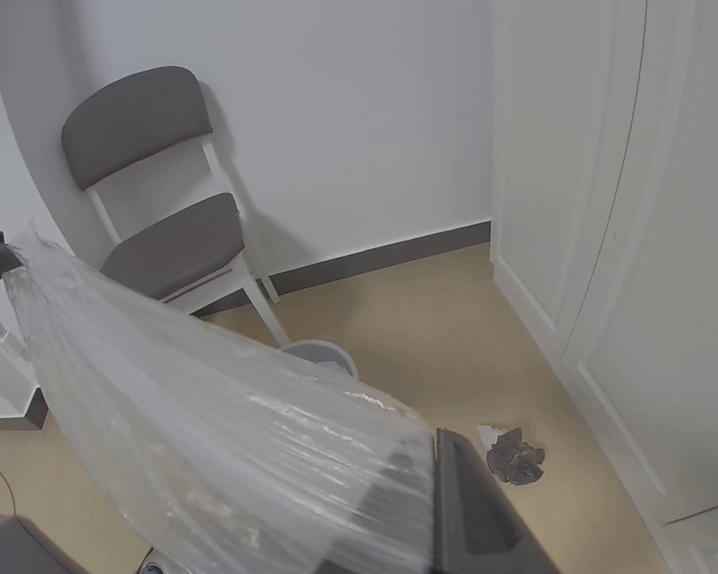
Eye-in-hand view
**Question:** Along the viewing direction, how far away is pixel (415, 168) in millimetres?
**Answer:** Approx. 878 mm.

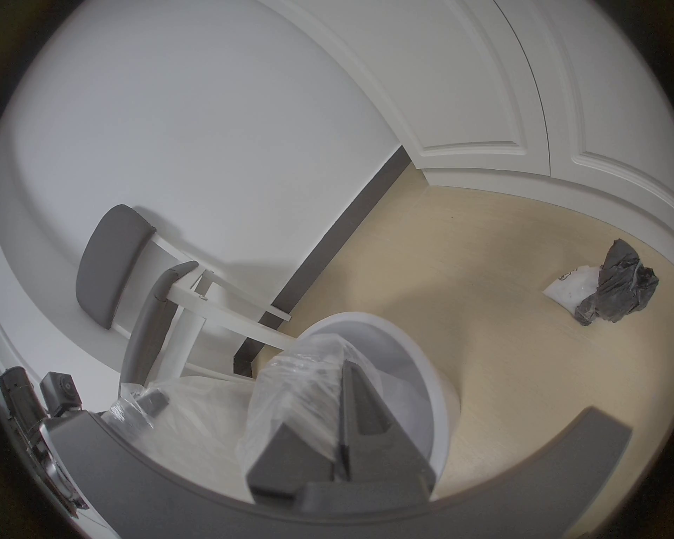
**Question:** Along the viewing direction, how far away is pixel (416, 337) in millimetres?
**Answer:** Approx. 361 mm.

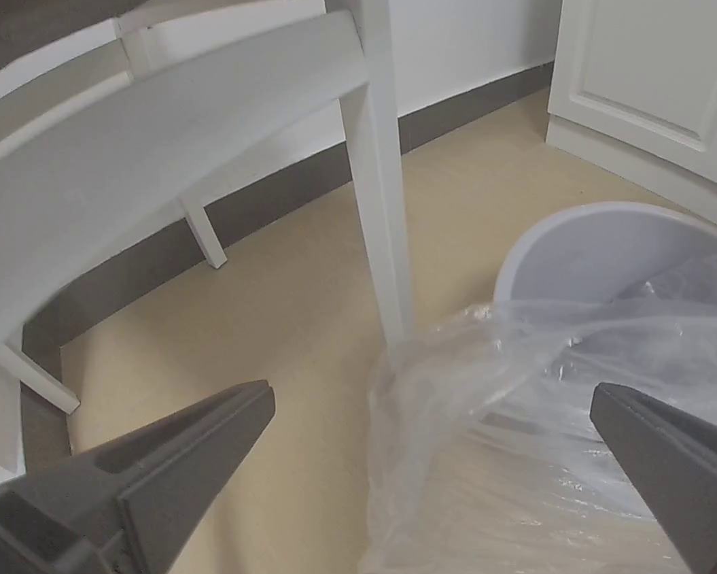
**Question:** Along the viewing direction, how far away is pixel (183, 143) in millimetres?
**Answer:** Approx. 108 mm.

